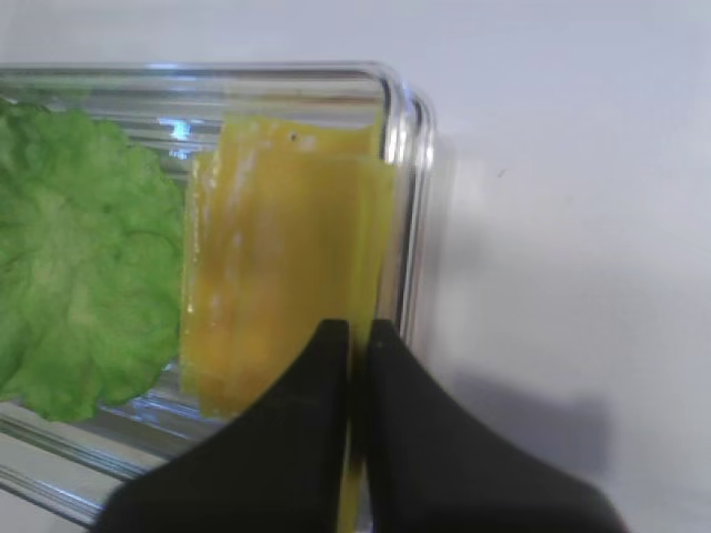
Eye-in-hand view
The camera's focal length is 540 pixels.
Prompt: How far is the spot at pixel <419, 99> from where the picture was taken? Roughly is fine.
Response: Roughly 7 inches.

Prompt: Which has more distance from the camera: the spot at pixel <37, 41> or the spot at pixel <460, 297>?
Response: The spot at pixel <37, 41>.

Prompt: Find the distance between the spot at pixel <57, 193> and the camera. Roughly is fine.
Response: Roughly 8 inches.

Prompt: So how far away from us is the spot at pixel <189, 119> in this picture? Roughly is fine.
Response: Roughly 8 inches.

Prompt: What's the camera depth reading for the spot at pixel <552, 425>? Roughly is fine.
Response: Roughly 7 inches.

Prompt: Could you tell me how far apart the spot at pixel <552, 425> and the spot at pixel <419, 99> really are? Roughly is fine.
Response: Roughly 5 inches.

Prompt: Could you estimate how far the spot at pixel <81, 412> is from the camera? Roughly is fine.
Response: Roughly 8 inches.

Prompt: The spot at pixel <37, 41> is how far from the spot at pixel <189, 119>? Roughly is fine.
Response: Roughly 5 inches.

